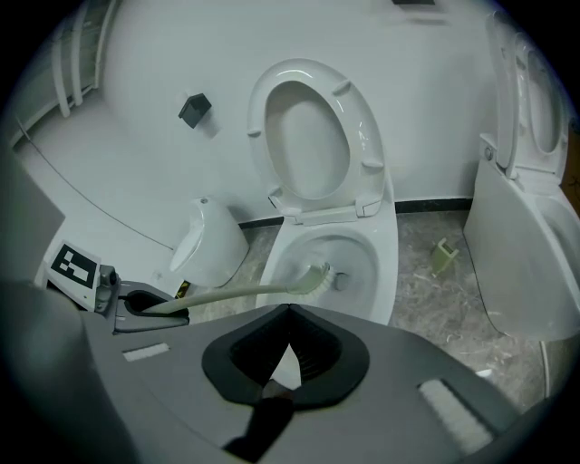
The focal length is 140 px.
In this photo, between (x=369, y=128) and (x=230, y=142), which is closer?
(x=369, y=128)

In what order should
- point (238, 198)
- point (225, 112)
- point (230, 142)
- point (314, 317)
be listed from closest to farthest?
1. point (314, 317)
2. point (225, 112)
3. point (230, 142)
4. point (238, 198)

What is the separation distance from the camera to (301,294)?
0.768 ft

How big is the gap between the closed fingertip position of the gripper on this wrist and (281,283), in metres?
0.338

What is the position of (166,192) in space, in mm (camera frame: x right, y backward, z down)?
(-1425, -1257, -478)

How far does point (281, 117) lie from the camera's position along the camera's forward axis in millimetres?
322

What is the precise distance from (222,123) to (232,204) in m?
0.698

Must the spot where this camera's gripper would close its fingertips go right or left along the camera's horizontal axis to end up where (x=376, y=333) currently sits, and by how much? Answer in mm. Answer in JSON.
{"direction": "right", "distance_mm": 48}

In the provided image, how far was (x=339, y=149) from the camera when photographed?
1.029 ft

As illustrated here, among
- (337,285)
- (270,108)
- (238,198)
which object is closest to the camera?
(270,108)

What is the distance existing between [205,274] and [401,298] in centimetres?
123.3

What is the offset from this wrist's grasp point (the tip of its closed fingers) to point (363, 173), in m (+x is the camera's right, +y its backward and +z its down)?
(0.193, -0.191, -0.201)

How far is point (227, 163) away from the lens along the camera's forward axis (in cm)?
87.3

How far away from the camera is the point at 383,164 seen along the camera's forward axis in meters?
0.257

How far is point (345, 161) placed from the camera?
1.024 feet

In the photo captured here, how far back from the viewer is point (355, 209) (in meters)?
0.350

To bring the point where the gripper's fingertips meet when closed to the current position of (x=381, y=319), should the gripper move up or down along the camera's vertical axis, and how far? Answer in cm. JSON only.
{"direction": "down", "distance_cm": 10.4}

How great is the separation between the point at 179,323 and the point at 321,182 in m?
0.458

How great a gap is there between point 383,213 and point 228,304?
1.118m

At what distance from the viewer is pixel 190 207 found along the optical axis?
3.095ft

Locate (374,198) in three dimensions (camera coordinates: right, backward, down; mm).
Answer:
(223, -315, -89)

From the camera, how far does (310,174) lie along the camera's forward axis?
15.78 inches

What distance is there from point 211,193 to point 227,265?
68.2cm

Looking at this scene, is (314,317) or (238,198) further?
(238,198)

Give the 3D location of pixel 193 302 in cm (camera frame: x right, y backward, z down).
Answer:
(-13.4, -16.0, 9.8)

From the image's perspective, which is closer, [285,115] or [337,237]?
[285,115]

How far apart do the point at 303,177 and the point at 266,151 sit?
134 mm
